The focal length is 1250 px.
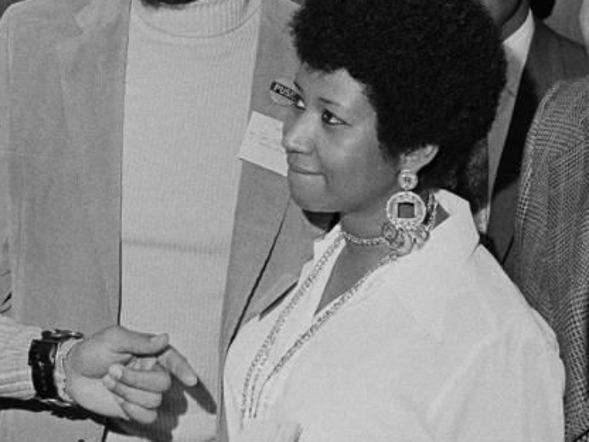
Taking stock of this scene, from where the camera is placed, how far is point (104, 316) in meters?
2.61

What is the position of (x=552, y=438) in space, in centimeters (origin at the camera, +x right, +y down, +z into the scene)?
(37, 31, 188)

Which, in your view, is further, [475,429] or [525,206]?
[525,206]

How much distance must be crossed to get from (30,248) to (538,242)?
1073mm

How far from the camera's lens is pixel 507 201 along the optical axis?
10.3 feet

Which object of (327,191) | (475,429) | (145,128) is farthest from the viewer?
(145,128)

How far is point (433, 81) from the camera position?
214cm

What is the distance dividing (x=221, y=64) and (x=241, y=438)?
3.74 ft

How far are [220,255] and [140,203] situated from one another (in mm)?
207

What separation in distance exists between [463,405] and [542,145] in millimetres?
751

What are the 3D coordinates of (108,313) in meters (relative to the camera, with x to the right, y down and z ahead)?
(-0.39, 0.20, 2.62)

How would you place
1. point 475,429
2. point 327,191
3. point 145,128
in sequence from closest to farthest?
point 475,429
point 327,191
point 145,128

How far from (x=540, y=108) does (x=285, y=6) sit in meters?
0.69

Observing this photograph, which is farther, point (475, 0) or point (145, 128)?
point (145, 128)

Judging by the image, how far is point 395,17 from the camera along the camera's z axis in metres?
2.18

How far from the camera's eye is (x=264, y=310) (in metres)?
2.36

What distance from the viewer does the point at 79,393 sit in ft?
7.12

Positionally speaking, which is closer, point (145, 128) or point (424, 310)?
point (424, 310)

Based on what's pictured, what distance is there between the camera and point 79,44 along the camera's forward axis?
279cm

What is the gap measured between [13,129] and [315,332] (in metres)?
1.03

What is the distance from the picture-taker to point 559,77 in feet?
10.9

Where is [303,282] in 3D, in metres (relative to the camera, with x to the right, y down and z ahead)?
(0.01, 0.11, 2.29)

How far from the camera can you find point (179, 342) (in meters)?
2.65
